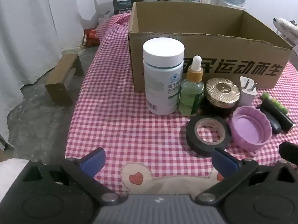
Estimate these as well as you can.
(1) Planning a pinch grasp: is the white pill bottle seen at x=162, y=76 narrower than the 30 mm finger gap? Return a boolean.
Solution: False
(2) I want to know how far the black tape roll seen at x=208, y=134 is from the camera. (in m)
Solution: 0.231 m.
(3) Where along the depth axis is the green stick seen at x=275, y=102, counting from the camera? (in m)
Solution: 0.263 m.
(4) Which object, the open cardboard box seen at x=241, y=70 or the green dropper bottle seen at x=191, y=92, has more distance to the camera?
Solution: The open cardboard box.
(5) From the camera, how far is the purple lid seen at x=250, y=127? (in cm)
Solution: 23.8 cm.
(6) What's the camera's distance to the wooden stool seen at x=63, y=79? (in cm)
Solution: 78.6 cm.
